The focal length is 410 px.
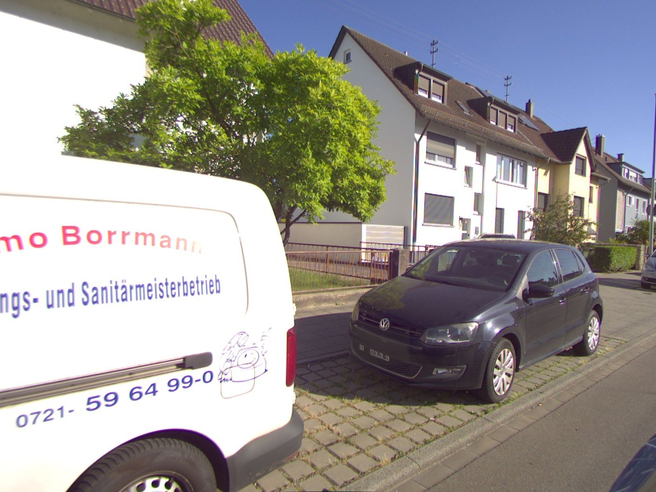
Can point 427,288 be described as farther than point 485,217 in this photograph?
No

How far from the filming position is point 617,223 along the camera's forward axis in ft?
120

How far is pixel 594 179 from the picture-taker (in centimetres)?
3155

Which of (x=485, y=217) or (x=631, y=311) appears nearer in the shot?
(x=631, y=311)

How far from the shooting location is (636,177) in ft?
133

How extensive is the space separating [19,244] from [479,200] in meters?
22.4

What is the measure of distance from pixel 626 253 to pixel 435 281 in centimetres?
1817

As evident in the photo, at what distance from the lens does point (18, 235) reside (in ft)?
4.83

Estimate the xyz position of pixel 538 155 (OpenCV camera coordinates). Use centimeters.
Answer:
(1309, -543, 2510)

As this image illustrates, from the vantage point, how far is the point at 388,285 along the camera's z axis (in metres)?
4.55

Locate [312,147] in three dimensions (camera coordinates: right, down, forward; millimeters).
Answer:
(-228, -1461, 6272)

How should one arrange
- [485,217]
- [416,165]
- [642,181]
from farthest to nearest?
[642,181], [485,217], [416,165]

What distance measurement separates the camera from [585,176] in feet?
90.8

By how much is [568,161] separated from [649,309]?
21101mm

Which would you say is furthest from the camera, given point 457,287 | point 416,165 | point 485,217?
point 485,217

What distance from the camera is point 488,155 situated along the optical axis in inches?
843

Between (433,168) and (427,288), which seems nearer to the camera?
(427,288)

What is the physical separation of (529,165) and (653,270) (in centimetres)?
1377

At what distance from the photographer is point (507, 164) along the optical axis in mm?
26359

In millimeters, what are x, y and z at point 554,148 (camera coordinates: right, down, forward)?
(15270, -6318, 27085)

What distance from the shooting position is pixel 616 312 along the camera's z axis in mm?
7898

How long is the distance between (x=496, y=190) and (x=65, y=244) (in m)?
23.1

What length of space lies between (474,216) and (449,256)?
57.2 feet
